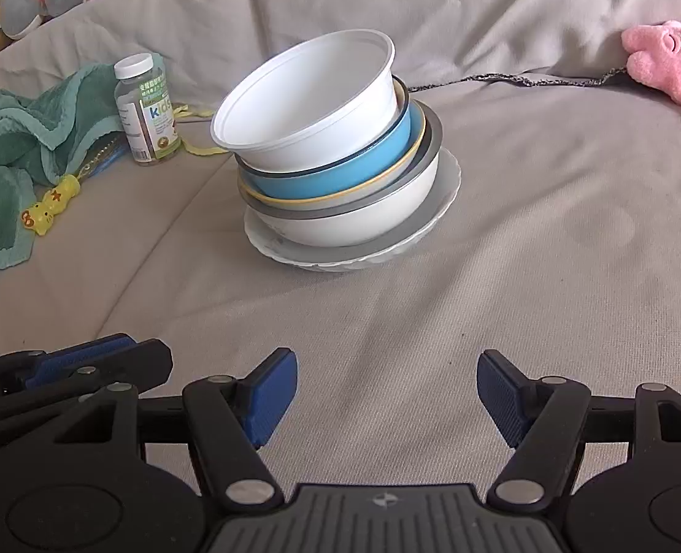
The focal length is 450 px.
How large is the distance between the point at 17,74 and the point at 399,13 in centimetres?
91.4

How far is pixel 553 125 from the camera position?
1.483 feet

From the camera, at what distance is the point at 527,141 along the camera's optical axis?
1.436 ft

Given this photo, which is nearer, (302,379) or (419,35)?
(302,379)

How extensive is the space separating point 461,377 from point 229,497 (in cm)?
23.7

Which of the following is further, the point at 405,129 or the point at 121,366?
the point at 405,129

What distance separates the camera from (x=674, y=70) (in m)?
0.422

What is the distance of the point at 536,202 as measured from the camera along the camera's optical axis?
36.1 cm

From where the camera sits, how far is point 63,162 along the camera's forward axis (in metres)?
0.634

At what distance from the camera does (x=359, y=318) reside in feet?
1.074

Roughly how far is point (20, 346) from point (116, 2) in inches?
25.71

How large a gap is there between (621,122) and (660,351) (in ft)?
1.026

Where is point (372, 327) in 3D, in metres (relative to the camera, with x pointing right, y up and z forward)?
(0.022, -0.036, 0.320)

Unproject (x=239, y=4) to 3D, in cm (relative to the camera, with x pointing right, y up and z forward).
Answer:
(-17.4, 43.3, 63.6)

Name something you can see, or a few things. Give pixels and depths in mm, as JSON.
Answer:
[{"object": "white plastic bowl", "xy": [311, 106], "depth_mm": 347}, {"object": "vitamin bottle", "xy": [146, 112], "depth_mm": 584}, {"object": "blue bowl", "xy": [330, 179], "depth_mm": 300}, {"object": "white plate", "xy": [342, 256], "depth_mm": 337}]

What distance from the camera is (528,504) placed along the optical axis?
5.4 centimetres

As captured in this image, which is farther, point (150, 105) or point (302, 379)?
point (150, 105)

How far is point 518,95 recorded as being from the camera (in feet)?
1.710
